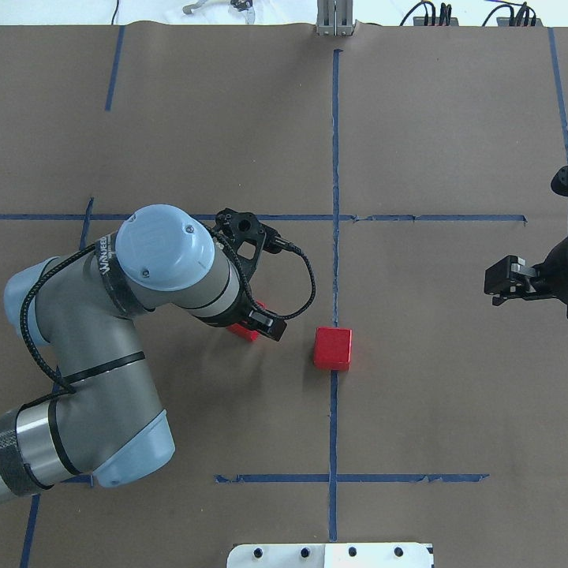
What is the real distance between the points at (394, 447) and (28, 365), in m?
0.54
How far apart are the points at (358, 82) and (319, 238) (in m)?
0.32
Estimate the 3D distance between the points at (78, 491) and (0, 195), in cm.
49.8
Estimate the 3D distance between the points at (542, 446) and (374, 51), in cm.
73.8
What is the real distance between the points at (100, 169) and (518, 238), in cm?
70.3
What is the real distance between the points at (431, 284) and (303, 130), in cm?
35.2
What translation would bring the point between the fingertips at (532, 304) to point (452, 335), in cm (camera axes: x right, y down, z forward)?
-6.6, 5.2, 16.3
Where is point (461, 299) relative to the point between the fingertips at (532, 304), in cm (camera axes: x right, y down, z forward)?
-4.7, -0.1, 18.8
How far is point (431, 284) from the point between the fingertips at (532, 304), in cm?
21.7
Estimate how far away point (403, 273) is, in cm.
86.4
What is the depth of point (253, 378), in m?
0.80
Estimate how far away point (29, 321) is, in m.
0.50
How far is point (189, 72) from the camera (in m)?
1.00
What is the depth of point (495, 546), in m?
0.73
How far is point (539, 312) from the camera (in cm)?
84.6
